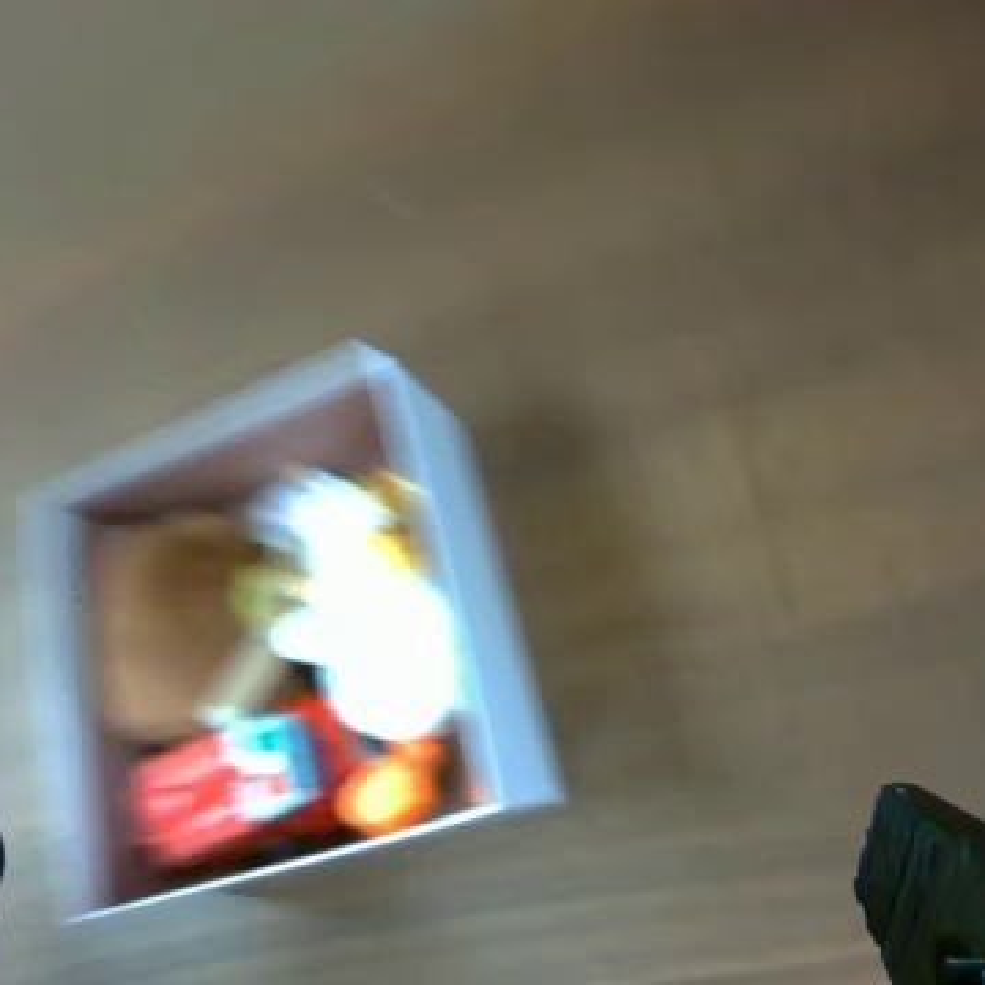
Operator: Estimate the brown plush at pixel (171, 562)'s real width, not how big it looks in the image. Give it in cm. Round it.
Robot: That'd be about 6 cm.
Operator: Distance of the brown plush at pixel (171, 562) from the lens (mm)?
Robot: 404 mm.
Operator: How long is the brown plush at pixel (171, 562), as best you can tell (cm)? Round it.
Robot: Looks like 10 cm.
